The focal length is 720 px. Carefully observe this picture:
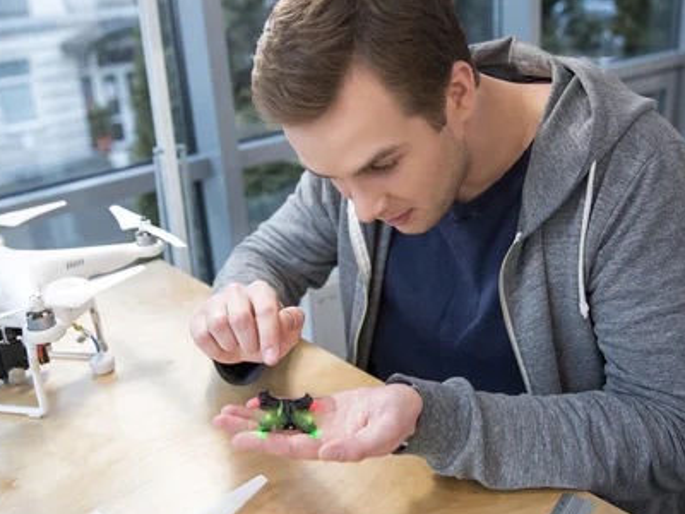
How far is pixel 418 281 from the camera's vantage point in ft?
3.87

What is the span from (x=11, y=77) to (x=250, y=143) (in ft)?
2.15

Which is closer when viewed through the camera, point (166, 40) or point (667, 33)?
point (166, 40)

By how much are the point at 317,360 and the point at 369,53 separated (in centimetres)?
51

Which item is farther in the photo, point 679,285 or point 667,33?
point 667,33

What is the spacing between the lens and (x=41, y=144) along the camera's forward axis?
1822 millimetres

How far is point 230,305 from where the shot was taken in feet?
3.31

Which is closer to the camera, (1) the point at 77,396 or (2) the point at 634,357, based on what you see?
(2) the point at 634,357

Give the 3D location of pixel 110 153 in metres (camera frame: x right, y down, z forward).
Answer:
(-0.63, -0.28, 1.94)

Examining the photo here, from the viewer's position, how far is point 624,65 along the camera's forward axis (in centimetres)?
317

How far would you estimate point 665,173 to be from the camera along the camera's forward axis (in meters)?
0.90

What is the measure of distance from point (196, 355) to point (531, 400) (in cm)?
56

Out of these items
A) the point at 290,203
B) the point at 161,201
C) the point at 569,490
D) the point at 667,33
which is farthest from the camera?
the point at 667,33

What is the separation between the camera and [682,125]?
354 cm

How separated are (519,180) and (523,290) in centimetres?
16

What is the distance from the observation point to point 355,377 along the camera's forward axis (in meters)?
1.07

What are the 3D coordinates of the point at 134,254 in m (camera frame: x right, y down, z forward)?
(-0.33, 0.00, 1.15)

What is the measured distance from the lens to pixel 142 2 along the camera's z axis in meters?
1.29

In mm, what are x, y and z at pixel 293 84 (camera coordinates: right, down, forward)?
(-55, -193, 812)

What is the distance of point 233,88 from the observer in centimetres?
201

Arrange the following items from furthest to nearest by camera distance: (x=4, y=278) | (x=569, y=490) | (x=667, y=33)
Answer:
(x=667, y=33)
(x=4, y=278)
(x=569, y=490)

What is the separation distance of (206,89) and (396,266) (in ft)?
3.21

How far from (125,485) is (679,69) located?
11.1 feet
